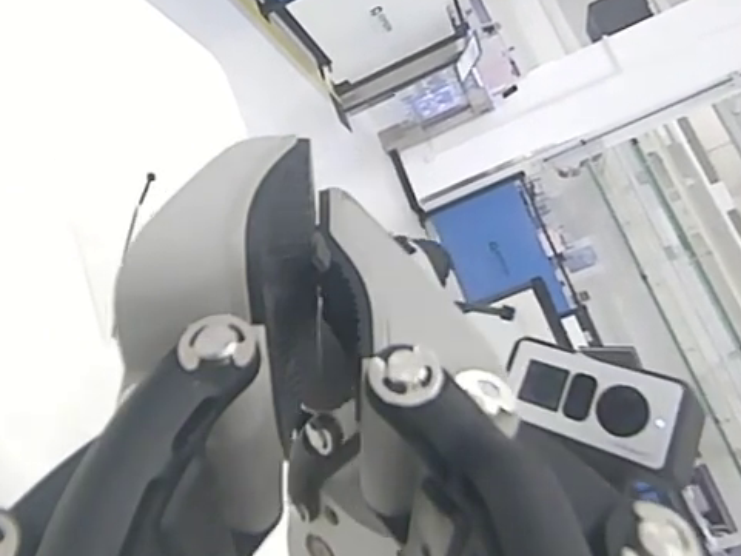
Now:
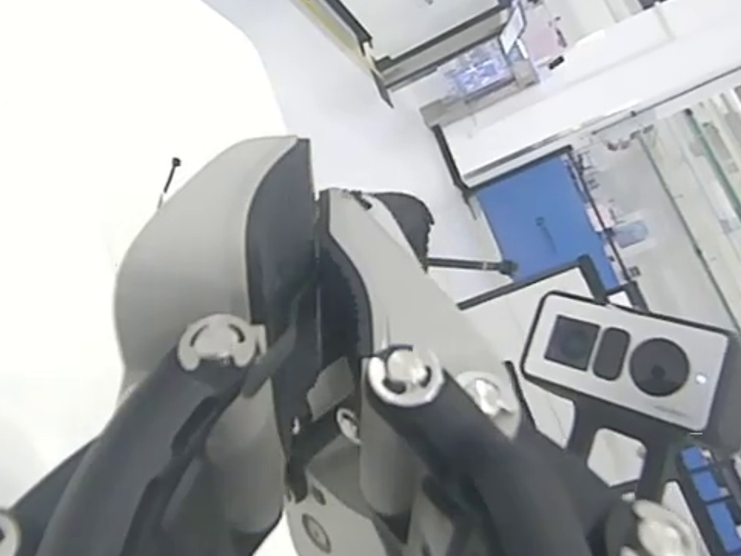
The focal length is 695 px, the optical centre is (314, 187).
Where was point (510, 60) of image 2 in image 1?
[466, 88]
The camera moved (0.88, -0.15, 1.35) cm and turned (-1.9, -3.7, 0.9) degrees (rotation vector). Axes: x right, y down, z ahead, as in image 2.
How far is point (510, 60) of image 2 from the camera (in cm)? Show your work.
Match in image 1: (466, 88)
Lens distortion: small
With the camera's turn undone = (466, 88) rotated by (1.9, 3.7, -0.9) degrees = (513, 60)
Parallax in x = 513 - 510 = 3 px, too small to triangulate
Estimated depth ≈ 410.8 cm
